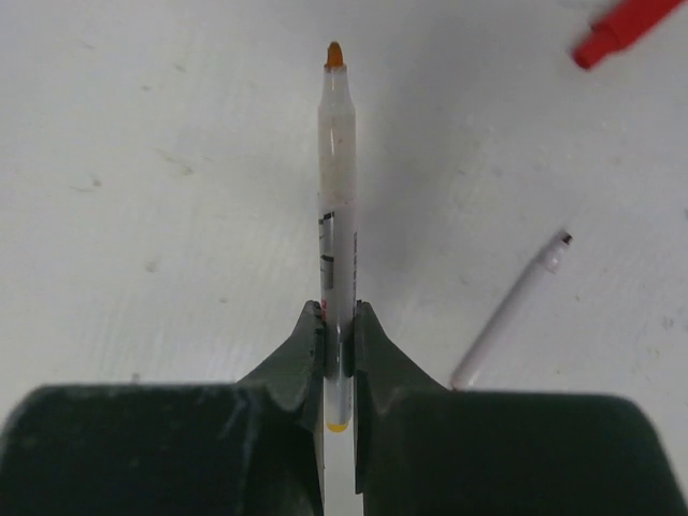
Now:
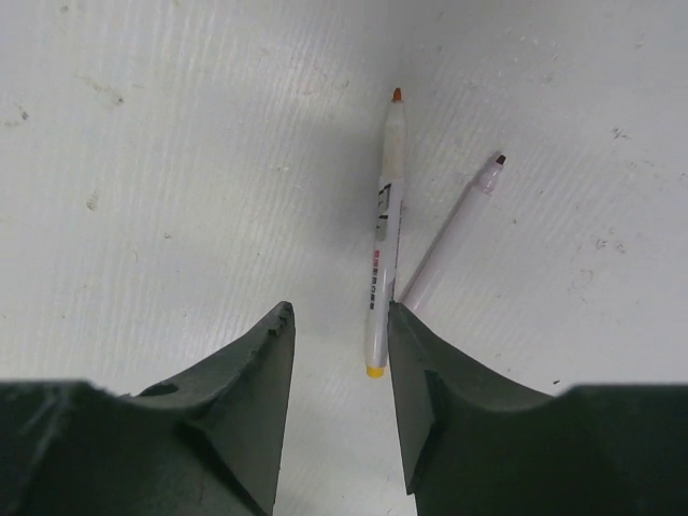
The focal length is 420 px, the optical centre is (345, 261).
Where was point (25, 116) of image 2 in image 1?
[98, 184]
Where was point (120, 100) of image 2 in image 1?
[189, 171]
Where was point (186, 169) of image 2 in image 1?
[247, 237]
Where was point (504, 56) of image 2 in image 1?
[573, 139]
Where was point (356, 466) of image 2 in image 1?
out of view
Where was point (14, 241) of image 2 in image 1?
[73, 299]
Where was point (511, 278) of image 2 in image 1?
[571, 354]
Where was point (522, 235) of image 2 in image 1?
[585, 312]
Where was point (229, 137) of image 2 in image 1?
[292, 208]
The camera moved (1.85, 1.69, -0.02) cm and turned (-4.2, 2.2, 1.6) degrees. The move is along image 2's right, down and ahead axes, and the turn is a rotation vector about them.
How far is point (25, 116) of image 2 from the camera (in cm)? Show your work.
In image 1: (98, 184)
Lens distortion: small
With the camera's turn undone = (98, 184) rotated by (4.2, -2.2, -1.6) degrees = (69, 157)
Shift in x = 69 - 25 = 44 px
Pixels from centre = 69 - 345 = -276 px
Depth = (focal length × move right - pixels from centre × move ahead) / shift = (420 × 1.85 - (-276) × (-0.02)) / 44 = (777 - 5.52) / 44 = 771.48 / 44 = 17.5 cm
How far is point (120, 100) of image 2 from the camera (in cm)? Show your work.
In image 1: (189, 171)
Lens distortion: small
With the camera's turn undone = (189, 171) rotated by (4.2, -2.2, -1.6) degrees = (164, 141)
Shift in x = 164 - 120 = 44 px
Pixels from centre = 164 - 345 = -181 px
Depth = (focal length × move right - pixels from centre × move ahead) / shift = (420 × 1.85 - (-181) × (-0.02)) / 44 = (777 - 3.62) / 44 = 773.38 / 44 = 17.6 cm
